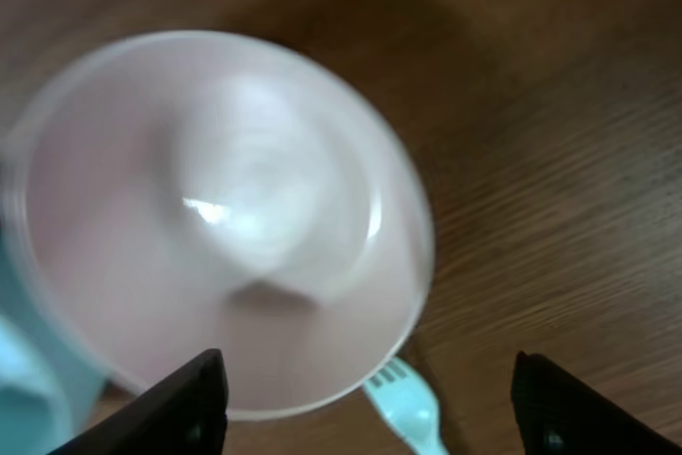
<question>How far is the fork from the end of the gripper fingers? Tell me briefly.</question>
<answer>About 11.1 centimeters straight-line.</answer>
